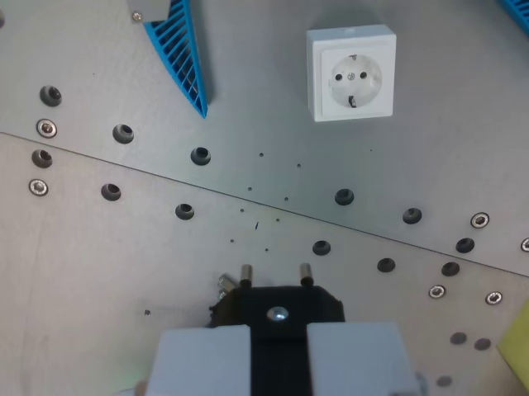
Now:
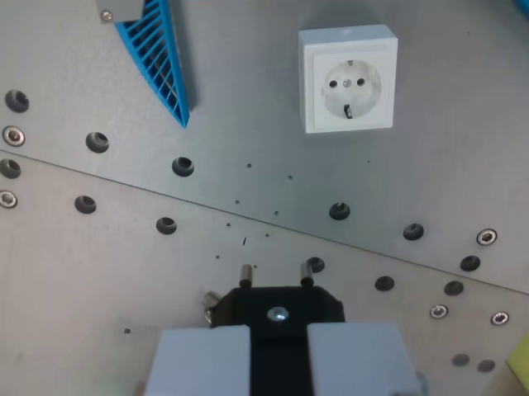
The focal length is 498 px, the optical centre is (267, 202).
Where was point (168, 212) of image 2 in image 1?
[186, 199]
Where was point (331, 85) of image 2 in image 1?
[337, 78]
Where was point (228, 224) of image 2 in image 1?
[242, 210]
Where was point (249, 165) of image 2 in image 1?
[261, 154]
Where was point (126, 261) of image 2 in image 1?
[147, 246]
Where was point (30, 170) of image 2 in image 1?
[61, 160]
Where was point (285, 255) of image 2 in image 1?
[294, 238]
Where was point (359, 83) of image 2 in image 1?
[361, 76]
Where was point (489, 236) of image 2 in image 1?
[482, 219]
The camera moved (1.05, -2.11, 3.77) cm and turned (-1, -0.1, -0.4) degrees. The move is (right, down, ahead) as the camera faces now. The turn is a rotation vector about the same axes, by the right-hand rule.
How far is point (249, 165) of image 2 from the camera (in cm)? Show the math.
In image 1: (261, 154)
Lens distortion: small
With the camera's turn undone = (261, 154) rotated by (1, 0.1, 0.4) degrees = (262, 145)
Parallax in y = 145 - 165 = -20 px
Pixels from centre = 145 - 202 = -57 px
Depth = (focal length * move down - pixels from centre * move ahead) / parallax = (498 * (-2.11) - (-57) * 3.77) / (-20) = (-1050.78 - (-214.89)) / (-20) = -835.89 / (-20) = 41.8 cm
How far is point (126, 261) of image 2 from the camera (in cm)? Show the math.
In image 1: (147, 246)
Lens distortion: small
With the camera's turn undone = (147, 246) rotated by (1, 0.1, 0.4) degrees = (148, 236)
Parallax in y = 236 - 261 = -25 px
Pixels from centre = 236 - 202 = 34 px
Depth = (focal length * move down - pixels from centre * move ahead) / parallax = (498 * (-2.11) - 34 * 3.77) / (-25) = (-1050.78 - 128.18) / (-25) = -1178.96 / (-25) = 47.2 cm
